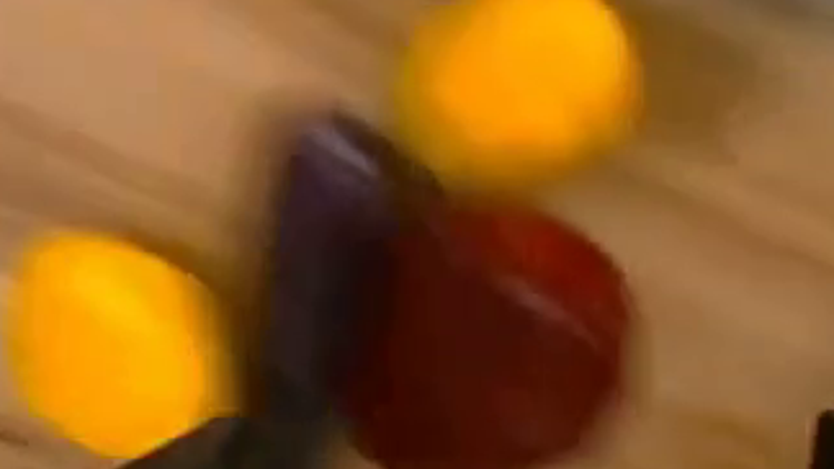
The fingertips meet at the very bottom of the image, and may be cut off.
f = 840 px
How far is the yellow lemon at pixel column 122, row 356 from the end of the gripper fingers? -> The Euclidean distance from the gripper fingertips to the yellow lemon at pixel column 122, row 356 is 6 inches.
